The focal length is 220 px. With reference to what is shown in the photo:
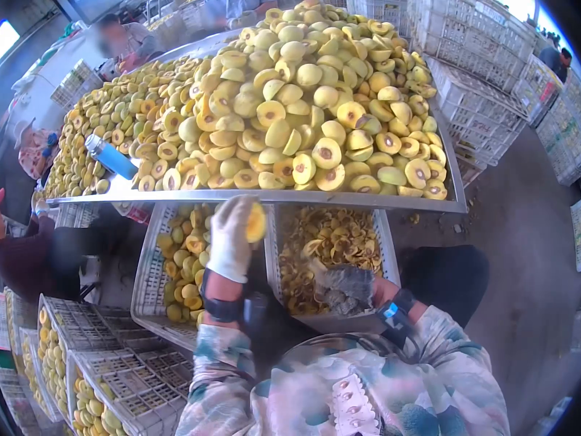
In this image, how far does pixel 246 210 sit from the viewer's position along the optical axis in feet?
1.06

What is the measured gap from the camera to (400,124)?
458 millimetres

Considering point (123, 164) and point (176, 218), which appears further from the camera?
point (176, 218)

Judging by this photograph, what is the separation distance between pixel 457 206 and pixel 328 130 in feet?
1.09

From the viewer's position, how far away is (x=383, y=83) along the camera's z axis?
472 millimetres

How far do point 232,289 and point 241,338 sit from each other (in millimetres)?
96

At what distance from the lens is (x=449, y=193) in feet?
1.42

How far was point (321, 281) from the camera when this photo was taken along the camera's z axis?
0.36 metres

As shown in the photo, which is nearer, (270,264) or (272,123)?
(272,123)

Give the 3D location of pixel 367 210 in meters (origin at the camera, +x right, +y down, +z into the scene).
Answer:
(0.256, -0.027, 0.717)

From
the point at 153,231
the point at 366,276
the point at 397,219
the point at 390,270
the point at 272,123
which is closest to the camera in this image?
the point at 366,276

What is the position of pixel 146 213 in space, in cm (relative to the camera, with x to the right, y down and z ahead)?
(-62.1, -2.5, 82.4)

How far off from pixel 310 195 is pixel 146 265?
643 mm

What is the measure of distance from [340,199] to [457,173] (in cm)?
29.7

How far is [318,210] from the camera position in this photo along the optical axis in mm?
753

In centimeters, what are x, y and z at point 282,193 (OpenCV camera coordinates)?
(-1.6, -5.0, 45.7)

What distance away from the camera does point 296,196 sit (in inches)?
17.70

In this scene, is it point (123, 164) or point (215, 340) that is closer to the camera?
point (215, 340)

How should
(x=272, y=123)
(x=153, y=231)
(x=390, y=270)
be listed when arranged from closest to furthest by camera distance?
(x=272, y=123) < (x=390, y=270) < (x=153, y=231)

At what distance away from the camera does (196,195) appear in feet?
1.66

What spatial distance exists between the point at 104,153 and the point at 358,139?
2.515 ft

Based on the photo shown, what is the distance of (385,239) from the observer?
590 millimetres

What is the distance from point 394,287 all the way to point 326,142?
1.017 feet
